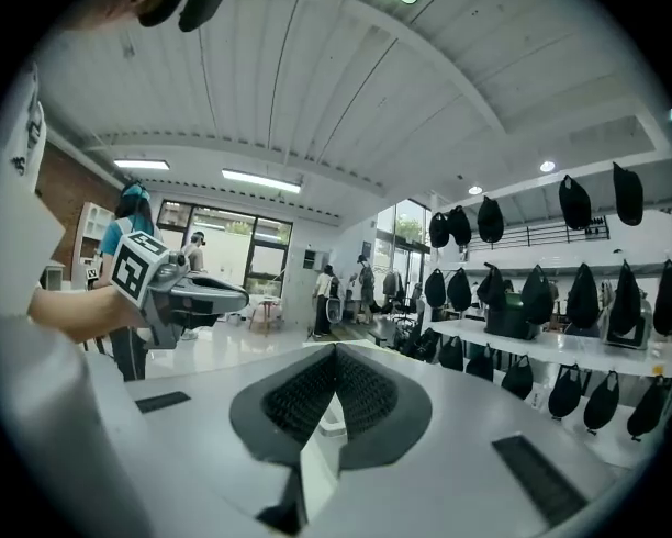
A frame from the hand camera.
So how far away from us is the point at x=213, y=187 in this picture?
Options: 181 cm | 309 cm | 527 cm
309 cm
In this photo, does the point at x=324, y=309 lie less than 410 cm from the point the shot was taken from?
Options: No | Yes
Yes
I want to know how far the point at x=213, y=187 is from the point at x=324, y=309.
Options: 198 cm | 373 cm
373 cm
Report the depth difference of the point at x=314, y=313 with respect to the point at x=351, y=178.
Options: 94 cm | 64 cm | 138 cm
138 cm
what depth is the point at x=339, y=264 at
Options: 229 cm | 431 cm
431 cm
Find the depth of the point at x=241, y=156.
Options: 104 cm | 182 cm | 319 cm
182 cm
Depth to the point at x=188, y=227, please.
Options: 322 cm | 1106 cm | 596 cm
322 cm
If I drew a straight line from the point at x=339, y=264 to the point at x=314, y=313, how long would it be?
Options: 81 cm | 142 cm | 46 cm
142 cm
